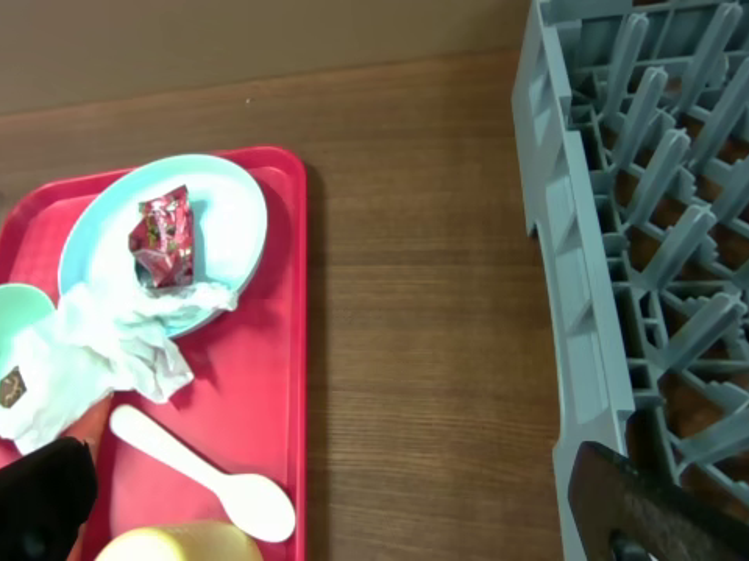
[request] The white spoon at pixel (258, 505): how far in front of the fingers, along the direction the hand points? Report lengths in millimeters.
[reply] Measured along the approach axis, the fingertips are short of the white spoon at pixel (258, 505) by 149 mm.
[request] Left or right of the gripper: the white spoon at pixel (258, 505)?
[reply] With the gripper as reference, the white spoon at pixel (258, 505) sits to the left.
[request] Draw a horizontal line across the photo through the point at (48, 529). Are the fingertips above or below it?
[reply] The fingertips appear above the point at (48, 529) in the photo.
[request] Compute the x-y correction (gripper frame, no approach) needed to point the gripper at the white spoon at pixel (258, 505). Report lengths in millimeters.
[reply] To line the gripper up with the white spoon at pixel (258, 505) in its own frame, it should move 43 mm to the left and 181 mm down.
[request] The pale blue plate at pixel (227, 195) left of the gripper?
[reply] Yes
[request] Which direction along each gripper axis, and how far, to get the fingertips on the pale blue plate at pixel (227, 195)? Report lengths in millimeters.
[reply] In the end effector's own frame, reaching the pale blue plate at pixel (227, 195) takes a move of 89 mm to the left, 45 mm down and 356 mm forward.
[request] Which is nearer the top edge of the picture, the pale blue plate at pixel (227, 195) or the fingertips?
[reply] The pale blue plate at pixel (227, 195) is nearer the top of the picture than the fingertips.
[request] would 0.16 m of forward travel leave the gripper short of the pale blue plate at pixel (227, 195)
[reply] Yes
